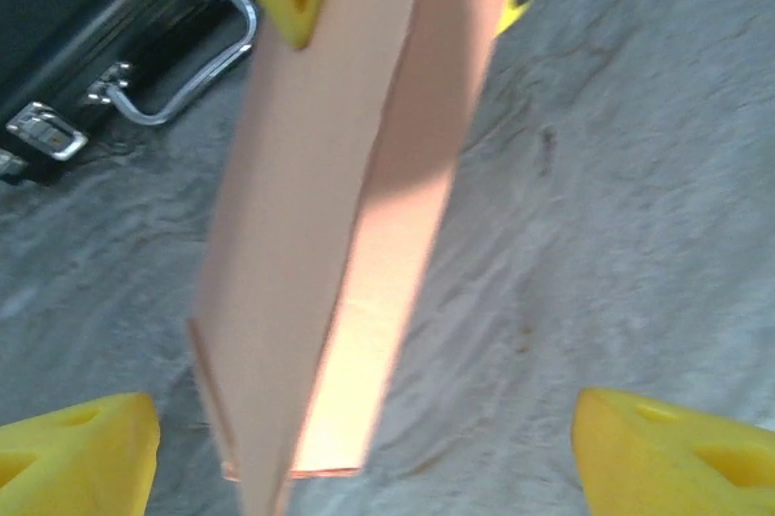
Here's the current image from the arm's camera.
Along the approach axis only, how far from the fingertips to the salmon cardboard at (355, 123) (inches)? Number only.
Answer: 2
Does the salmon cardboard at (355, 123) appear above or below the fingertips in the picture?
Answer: above
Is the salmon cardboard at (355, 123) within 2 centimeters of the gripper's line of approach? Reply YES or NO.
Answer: NO
